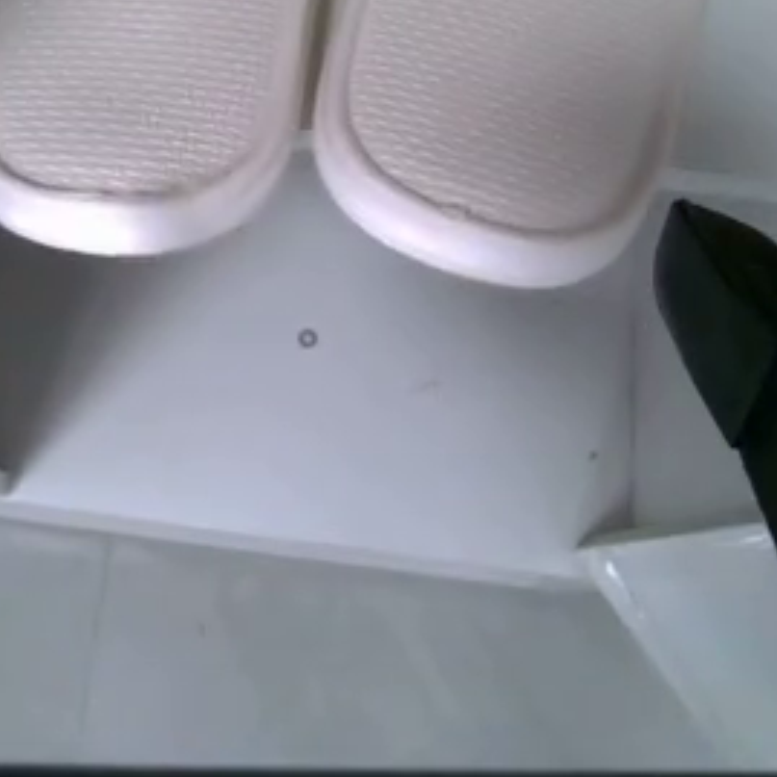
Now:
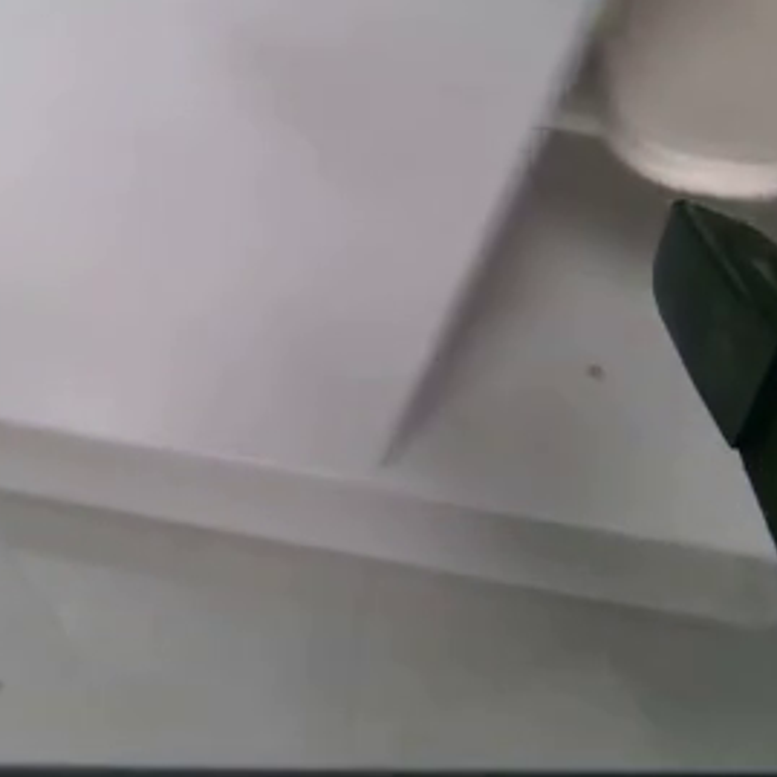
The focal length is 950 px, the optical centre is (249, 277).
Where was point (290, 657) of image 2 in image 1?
[3, 659]
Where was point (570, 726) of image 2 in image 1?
[321, 731]
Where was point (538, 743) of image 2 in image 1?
[285, 750]
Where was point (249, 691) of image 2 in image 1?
out of view
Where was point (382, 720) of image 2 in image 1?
[109, 726]
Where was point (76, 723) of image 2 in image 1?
out of view
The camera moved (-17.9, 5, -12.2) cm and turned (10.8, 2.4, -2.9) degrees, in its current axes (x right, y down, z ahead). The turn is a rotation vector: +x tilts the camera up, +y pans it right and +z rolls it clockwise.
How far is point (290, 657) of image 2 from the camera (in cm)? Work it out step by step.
Match in image 1: (3, 659)
Lens distortion: small
With the camera's turn undone = (3, 659) rotated by (-10.8, -2.4, 2.9) degrees = (-94, 878)
Parallax in x = -94 - 290 = -384 px
Pixels from centre = -94 - 249 = -343 px
Depth = (focal length × move right - pixels from centre × move ahead) / parallax = (950 × (-17.9) - (-343) × (-12.2)) / (-384) = (-17005 - 4184.6) / (-384) = -21189.6 / (-384) = 55.2 cm
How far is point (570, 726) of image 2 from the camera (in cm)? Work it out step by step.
Match in image 1: (321, 731)
Lens distortion: small
With the camera's turn undone = (321, 731) rotated by (-10.8, -2.4, 2.9) degrees = (257, 977)
Parallax in x = 257 - 570 = -313 px
Pixels from centre = 257 - 249 = 8 px
Depth = (focal length × move right - pixels from centre × move ahead) / parallax = (950 × (-17.9) - 8 × (-12.2)) / (-313) = (-17005 - (-97.6)) / (-313) = -16907.4 / (-313) = 54.0 cm
